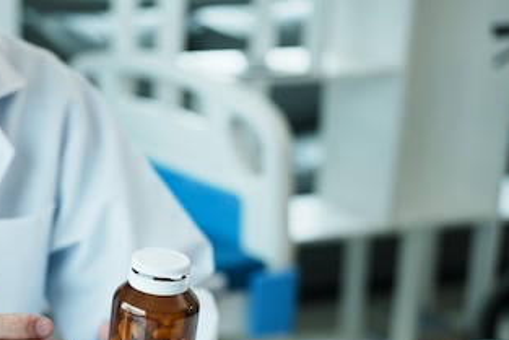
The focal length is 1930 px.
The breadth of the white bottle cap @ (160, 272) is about 0.04 m.
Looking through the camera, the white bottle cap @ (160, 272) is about 1.46 m away.
